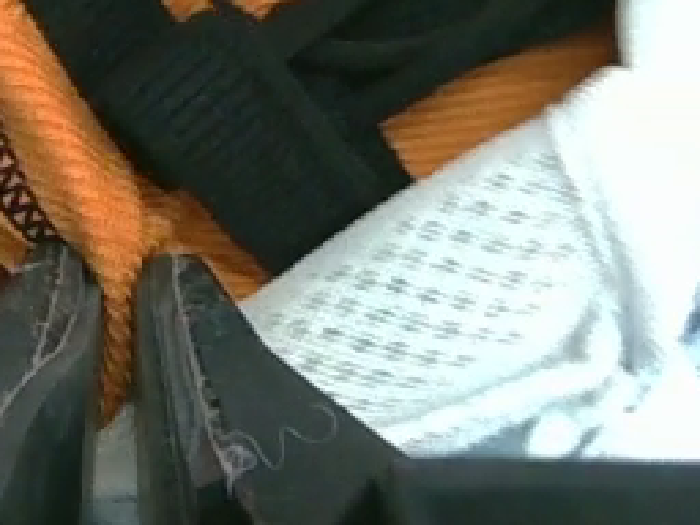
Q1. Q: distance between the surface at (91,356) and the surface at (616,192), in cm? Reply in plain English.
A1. A string stretched from the surface at (91,356) to the surface at (616,192) would measure 6.5 cm.

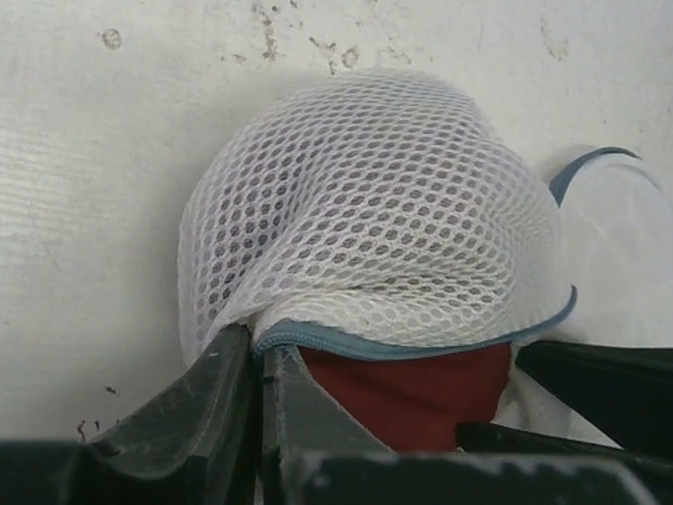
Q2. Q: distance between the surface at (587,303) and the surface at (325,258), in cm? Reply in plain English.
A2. A string stretched from the surface at (587,303) to the surface at (325,258) would measure 21.3 cm.

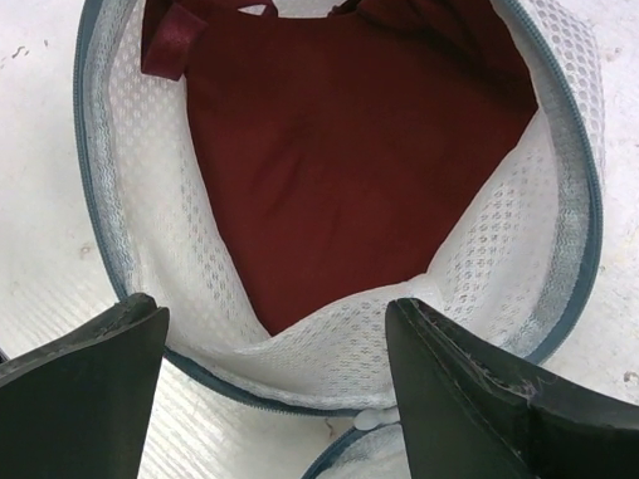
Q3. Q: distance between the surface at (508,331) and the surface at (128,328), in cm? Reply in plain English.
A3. A string stretched from the surface at (508,331) to the surface at (128,328) would measure 11.4 cm.

